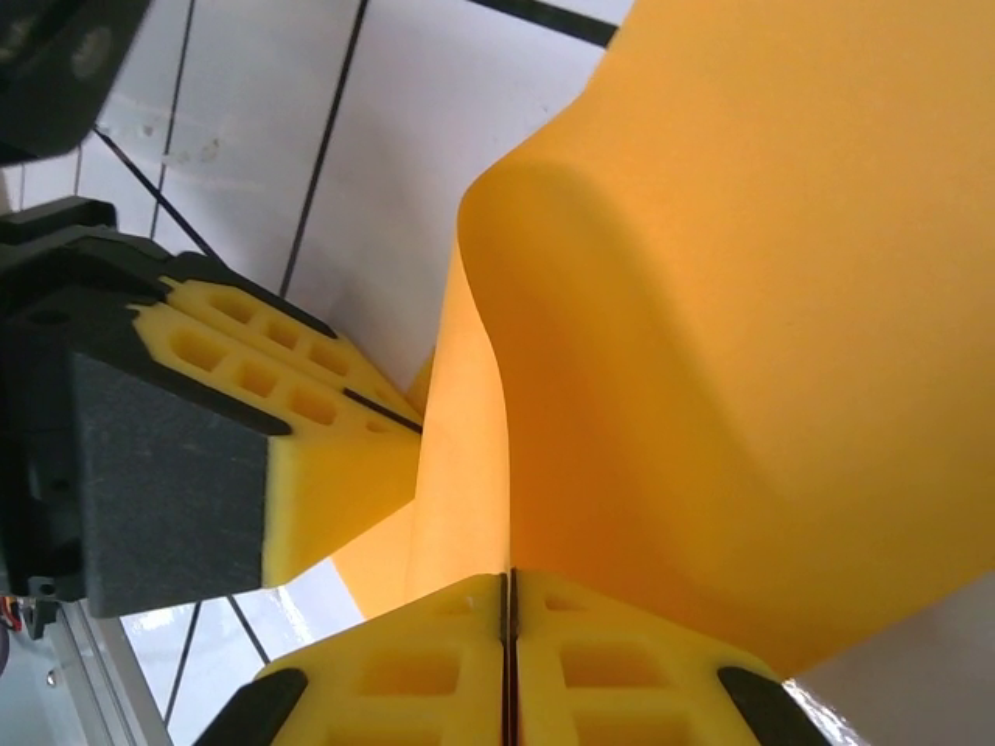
From the lens, the tile at (454, 81) is about 13.1 cm away.
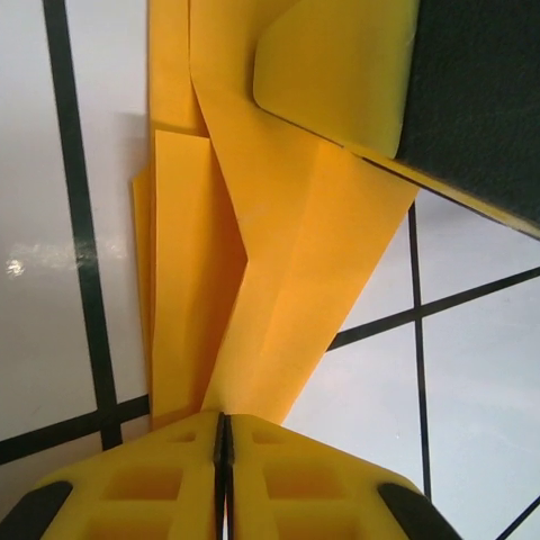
From the lens, the tile at (487, 343) is about 16.4 cm away.
